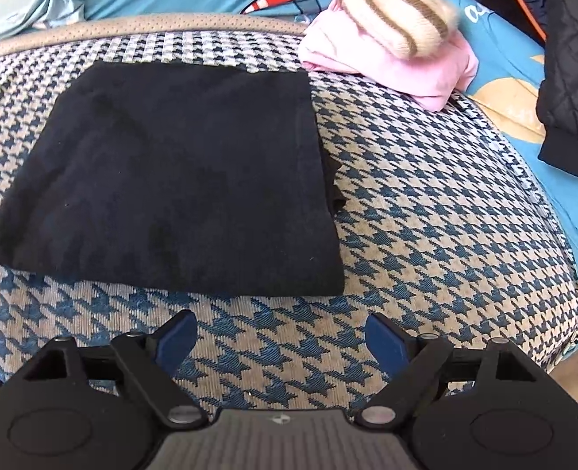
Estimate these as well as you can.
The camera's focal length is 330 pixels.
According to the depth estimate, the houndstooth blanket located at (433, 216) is 0.274 metres from the camera.
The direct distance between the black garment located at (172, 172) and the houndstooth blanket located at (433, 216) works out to 0.217 metres.
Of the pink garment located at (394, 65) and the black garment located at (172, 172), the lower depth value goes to the black garment.
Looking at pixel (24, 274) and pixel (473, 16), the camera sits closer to pixel (24, 274).
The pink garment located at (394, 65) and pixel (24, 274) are 0.443 metres apart.
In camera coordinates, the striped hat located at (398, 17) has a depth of 0.344 metres.
